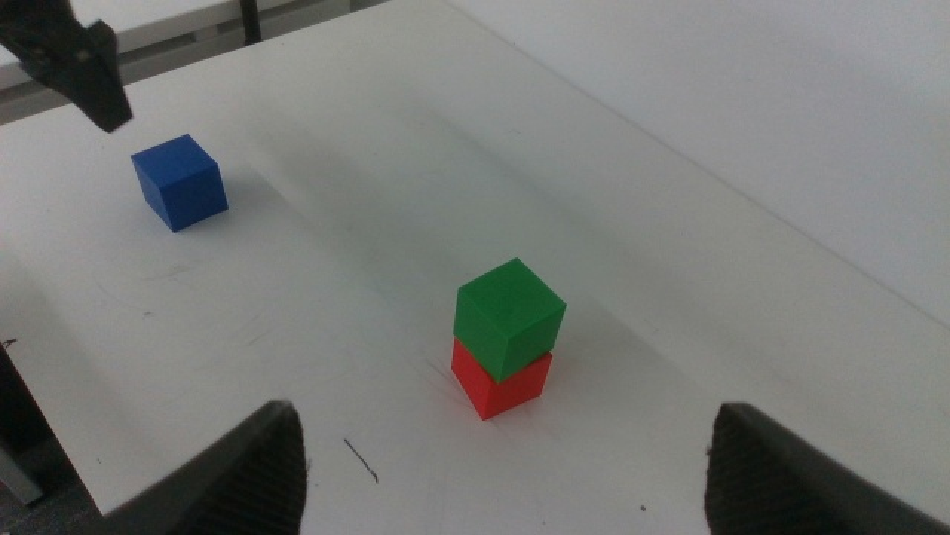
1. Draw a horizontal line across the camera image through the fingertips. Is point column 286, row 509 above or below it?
Below
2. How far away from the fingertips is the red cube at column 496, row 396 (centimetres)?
Approx. 35 centimetres
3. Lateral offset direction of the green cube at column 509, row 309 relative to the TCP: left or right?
Right
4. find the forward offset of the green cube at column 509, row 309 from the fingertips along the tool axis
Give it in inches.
Approx. 11 inches
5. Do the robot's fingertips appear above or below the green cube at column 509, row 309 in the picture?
Below
